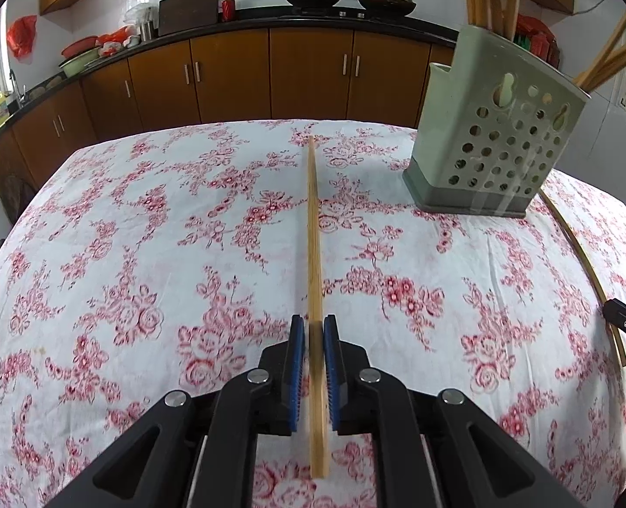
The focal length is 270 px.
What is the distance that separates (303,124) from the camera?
26.1 centimetres

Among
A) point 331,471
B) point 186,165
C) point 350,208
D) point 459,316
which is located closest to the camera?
point 331,471

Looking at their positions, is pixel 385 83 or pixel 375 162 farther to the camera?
pixel 385 83

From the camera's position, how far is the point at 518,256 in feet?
0.53

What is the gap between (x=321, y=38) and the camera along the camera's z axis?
0.88 meters

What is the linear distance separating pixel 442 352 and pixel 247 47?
127.6cm

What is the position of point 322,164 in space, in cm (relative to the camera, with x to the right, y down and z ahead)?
(0.8, -7.5, 21.5)

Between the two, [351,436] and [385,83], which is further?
[385,83]

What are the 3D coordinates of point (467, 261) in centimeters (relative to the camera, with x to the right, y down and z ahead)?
(10.1, 0.5, 15.5)

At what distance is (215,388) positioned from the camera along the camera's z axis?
10.3 centimetres

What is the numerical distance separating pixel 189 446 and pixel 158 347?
0.08 metres

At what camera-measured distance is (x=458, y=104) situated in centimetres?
12.2

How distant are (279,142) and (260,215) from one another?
3.92 inches

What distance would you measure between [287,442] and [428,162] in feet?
0.62

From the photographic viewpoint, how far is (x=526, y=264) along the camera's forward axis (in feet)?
0.51

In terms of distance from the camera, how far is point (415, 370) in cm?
11.1

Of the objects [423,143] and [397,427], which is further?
[423,143]

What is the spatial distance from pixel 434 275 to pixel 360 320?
0.06m

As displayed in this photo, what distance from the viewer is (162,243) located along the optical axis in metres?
0.15

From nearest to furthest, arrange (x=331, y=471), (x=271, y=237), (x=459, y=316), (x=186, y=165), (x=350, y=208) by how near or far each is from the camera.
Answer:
(x=331, y=471)
(x=459, y=316)
(x=271, y=237)
(x=350, y=208)
(x=186, y=165)

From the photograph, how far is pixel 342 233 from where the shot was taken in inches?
6.53

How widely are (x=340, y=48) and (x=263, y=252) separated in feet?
3.88

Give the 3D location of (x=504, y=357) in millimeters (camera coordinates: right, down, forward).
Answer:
(106, 57, 112)
